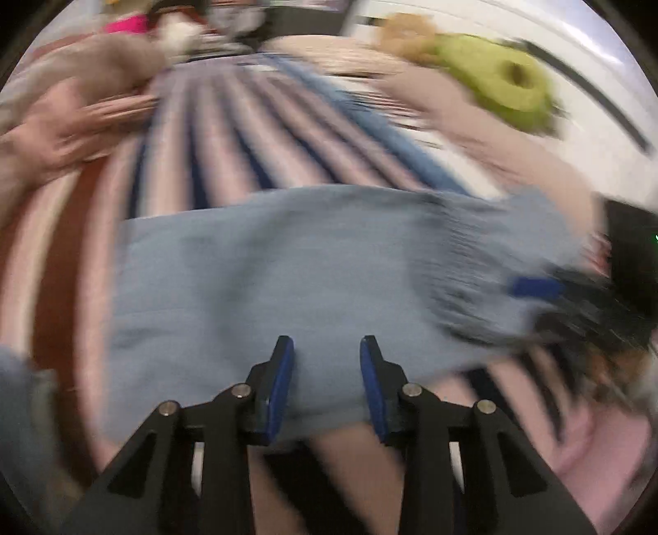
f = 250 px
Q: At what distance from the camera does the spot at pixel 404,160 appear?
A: 32.5 cm.
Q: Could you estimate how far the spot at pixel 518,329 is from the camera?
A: 14.8 cm.
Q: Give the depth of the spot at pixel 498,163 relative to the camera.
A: 34.7 cm.
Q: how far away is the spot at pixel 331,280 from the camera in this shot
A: 16.9 cm.
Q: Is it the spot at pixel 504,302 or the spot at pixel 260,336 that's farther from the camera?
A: The spot at pixel 504,302.
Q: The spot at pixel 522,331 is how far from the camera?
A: 14.6 cm.
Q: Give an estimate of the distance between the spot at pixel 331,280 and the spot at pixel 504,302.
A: 13.9 cm.
